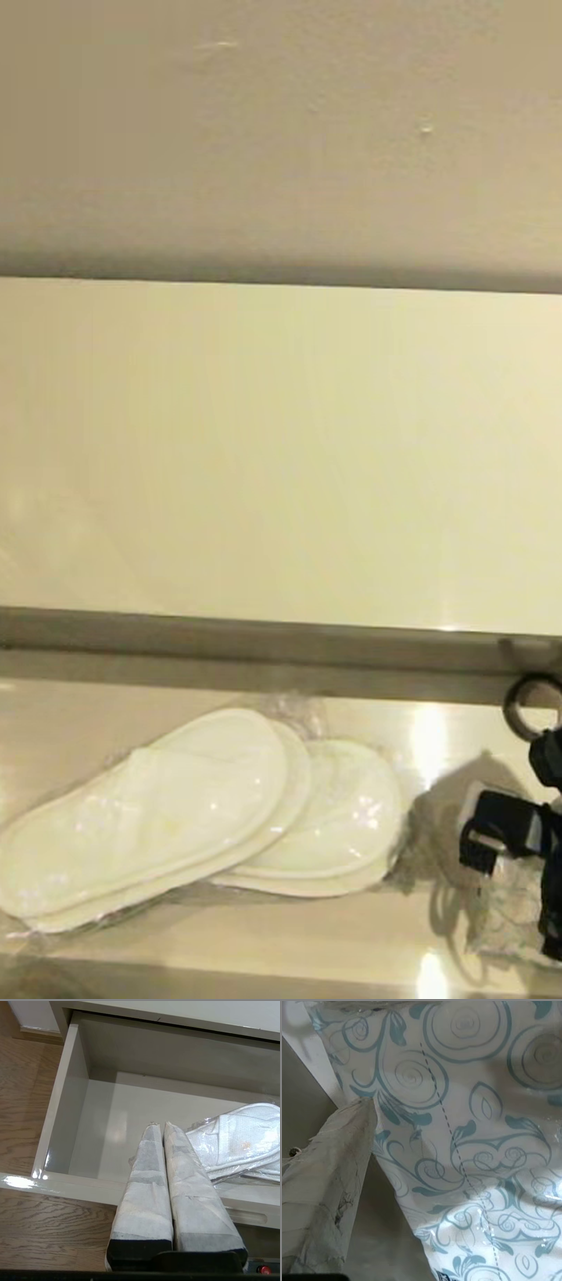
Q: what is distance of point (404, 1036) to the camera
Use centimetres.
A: 12.5 centimetres.
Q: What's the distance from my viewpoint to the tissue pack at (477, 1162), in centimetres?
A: 15.0 centimetres.
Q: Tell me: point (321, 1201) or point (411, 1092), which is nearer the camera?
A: Point (321, 1201).
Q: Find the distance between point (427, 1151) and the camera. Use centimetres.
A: 15.3 centimetres.
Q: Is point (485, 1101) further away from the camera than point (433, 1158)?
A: Nope.
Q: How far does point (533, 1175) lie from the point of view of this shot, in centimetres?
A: 14.8 centimetres.
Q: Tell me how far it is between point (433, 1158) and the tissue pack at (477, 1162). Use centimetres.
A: 2.0 centimetres.
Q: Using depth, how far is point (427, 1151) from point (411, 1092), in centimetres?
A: 2.9 centimetres.
